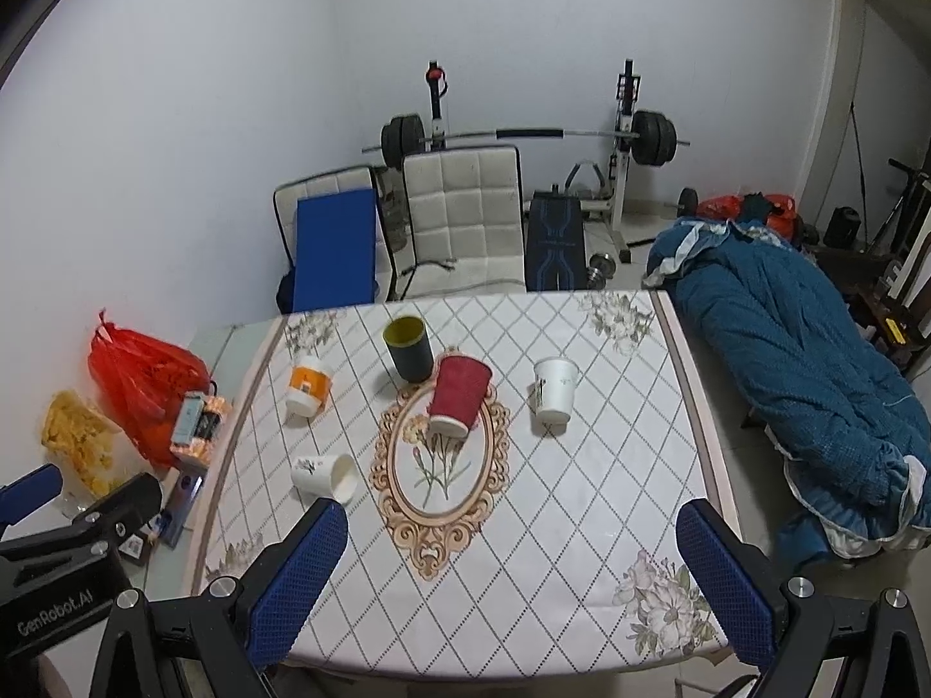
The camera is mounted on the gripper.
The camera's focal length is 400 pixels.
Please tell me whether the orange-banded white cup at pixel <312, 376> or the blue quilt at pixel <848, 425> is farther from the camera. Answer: The blue quilt
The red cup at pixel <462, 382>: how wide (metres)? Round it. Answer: 0.07m
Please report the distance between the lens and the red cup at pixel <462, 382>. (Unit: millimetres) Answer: 581mm
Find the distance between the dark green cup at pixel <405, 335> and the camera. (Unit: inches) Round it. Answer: 25in
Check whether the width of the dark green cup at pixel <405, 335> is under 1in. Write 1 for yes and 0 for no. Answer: 0
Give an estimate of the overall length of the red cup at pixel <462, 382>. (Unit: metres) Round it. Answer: 0.12m
